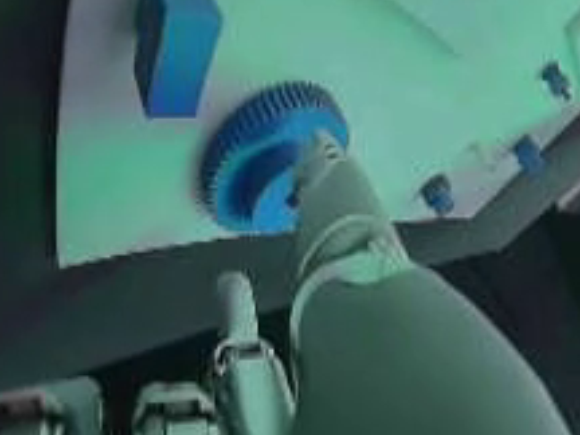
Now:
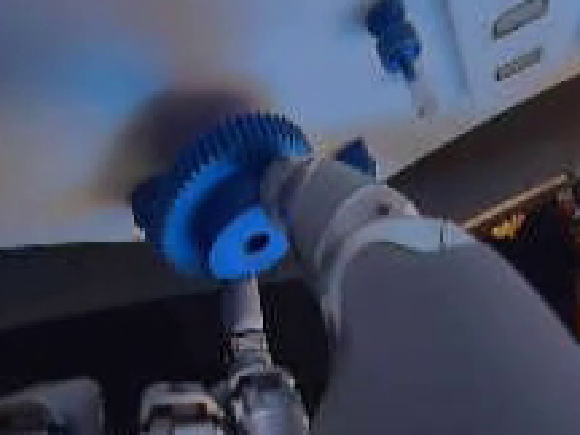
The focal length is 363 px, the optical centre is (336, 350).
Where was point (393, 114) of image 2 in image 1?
[549, 116]
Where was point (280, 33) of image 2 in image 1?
[510, 90]
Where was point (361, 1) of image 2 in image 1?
[541, 68]
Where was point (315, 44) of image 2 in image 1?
[521, 91]
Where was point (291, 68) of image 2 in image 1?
[509, 105]
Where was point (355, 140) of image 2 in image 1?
[525, 136]
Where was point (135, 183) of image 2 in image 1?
[427, 178]
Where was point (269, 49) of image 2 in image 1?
[504, 98]
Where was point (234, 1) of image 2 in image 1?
[500, 82]
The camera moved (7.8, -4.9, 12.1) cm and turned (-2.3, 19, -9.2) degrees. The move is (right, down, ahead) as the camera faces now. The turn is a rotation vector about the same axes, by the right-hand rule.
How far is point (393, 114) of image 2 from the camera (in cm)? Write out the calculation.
Same point in image 1: (549, 116)
Lens distortion: too large to triangulate
Depth ≈ 16.3 cm
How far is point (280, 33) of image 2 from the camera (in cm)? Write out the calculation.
Same point in image 1: (510, 90)
Lens distortion: too large to triangulate
Depth ≈ 9.1 cm
